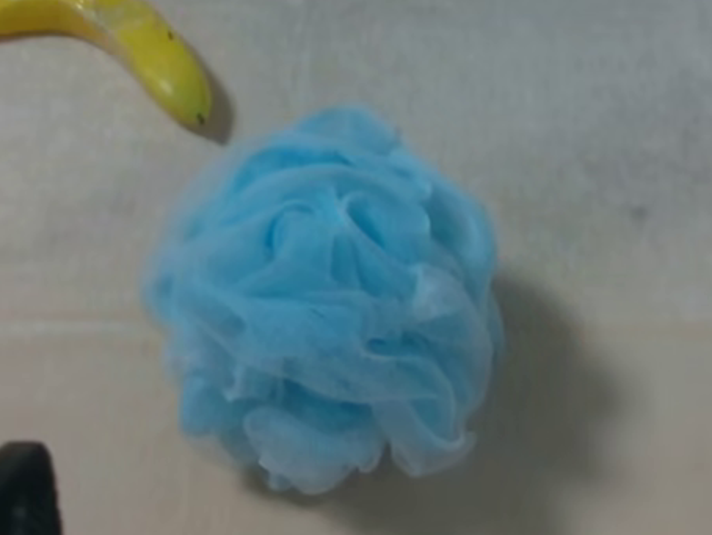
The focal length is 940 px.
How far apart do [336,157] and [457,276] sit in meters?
0.065

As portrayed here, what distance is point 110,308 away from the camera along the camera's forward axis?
440 millimetres

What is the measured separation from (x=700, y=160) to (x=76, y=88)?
0.337 m

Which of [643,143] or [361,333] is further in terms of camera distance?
[643,143]

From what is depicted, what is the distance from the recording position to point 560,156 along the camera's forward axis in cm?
47.8

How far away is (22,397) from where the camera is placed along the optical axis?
1.360 ft

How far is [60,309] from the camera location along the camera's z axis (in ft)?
1.450

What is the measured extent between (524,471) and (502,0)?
0.307 m

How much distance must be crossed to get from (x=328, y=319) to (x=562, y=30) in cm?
29.8

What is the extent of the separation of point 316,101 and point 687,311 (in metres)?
0.226

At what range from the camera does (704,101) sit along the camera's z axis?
1.622ft

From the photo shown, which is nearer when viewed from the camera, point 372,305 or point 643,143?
point 372,305

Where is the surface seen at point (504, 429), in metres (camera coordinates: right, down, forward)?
(0.060, 0.065, 0.384)

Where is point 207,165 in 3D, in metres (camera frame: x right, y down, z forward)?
(-0.077, -0.053, 0.490)

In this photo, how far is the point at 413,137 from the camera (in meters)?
0.495

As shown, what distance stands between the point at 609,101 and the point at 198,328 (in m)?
0.272

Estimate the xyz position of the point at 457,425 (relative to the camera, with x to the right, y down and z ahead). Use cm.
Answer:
(3.6, 5.6, 33.7)

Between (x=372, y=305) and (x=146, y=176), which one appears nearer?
(x=372, y=305)

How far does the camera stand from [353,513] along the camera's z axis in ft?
1.203

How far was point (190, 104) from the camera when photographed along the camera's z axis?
0.470 m

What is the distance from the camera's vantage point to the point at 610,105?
0.499 metres
